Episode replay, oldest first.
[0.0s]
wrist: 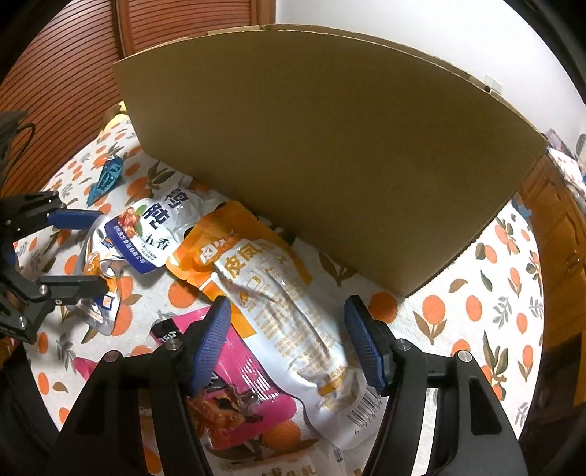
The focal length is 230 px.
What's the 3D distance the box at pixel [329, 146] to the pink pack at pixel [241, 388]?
11.6 cm.
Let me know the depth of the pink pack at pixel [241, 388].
9.2 cm.
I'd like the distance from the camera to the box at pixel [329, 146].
8.1 cm.
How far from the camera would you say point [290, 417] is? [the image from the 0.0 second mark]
9.1 cm.
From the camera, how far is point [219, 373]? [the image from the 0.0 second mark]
9.4 cm.
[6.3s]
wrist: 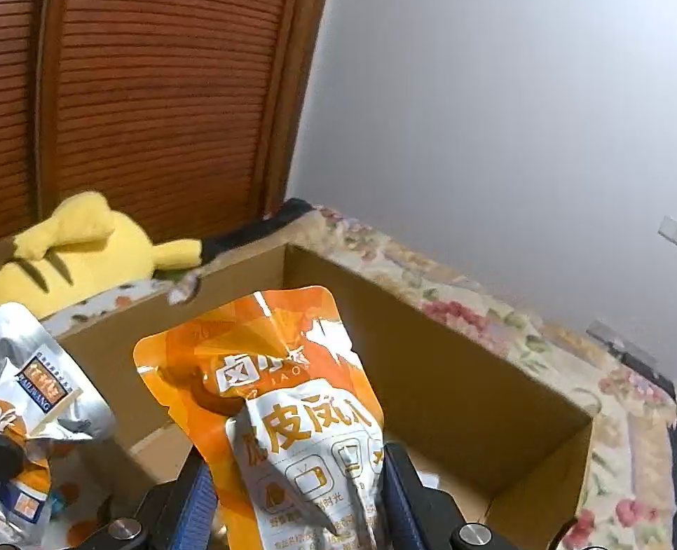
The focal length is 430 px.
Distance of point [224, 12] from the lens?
89.6 cm.
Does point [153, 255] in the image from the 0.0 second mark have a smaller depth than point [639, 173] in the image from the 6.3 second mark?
Yes.
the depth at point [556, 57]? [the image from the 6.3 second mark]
153.5 cm.
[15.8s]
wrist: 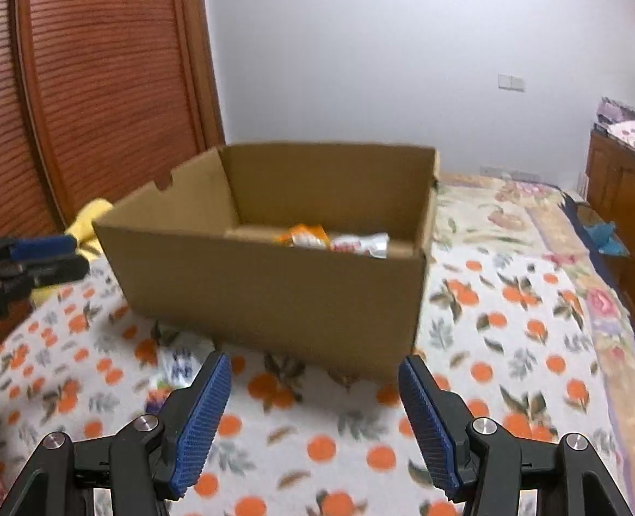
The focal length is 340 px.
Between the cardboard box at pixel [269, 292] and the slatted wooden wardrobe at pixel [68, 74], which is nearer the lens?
The cardboard box.
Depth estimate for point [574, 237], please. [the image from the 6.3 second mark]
176.2 cm.
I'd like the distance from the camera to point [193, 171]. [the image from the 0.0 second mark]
17.2 cm.
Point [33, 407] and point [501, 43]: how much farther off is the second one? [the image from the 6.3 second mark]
151.9 cm.
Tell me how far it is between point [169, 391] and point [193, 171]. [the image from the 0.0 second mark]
16.7 cm.
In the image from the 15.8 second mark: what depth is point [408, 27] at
156.5 cm.
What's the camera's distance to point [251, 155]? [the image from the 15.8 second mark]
44.2 cm.
